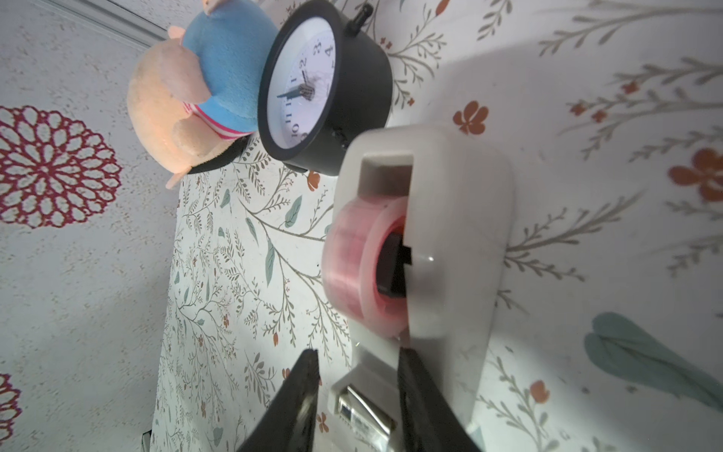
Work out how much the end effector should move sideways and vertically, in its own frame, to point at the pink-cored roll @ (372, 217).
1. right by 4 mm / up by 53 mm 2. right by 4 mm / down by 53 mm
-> 1. right by 4 mm / up by 53 mm
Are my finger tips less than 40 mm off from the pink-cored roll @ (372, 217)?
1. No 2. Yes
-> 1. No
